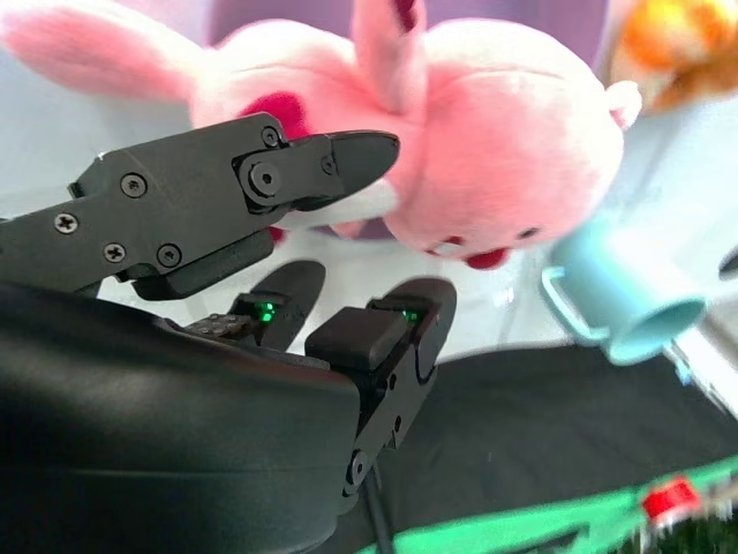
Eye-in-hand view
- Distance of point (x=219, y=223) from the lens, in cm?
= 8.6
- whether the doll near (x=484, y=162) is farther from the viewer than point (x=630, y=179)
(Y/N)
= N
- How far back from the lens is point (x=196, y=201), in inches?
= 3.2
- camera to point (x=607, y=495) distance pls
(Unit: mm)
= 665
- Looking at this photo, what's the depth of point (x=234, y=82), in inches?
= 5.5
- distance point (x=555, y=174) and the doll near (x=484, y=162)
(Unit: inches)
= 1.1
